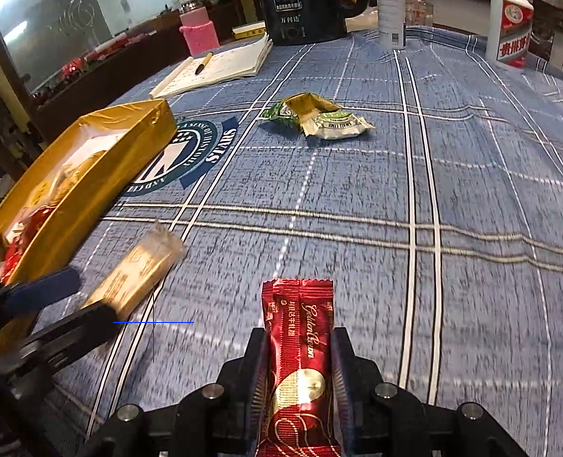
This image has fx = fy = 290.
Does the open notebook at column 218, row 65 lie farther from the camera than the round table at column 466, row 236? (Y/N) Y
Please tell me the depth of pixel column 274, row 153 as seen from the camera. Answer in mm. approx. 222 mm
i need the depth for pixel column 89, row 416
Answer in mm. approx. 113 mm
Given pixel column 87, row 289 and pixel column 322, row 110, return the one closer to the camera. pixel column 87, row 289
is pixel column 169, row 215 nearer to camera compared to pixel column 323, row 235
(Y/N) N
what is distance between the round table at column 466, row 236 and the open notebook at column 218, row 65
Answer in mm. approx. 450 mm
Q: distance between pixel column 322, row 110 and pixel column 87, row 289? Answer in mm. approx. 232 mm
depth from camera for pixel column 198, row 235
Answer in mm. approx. 180 mm
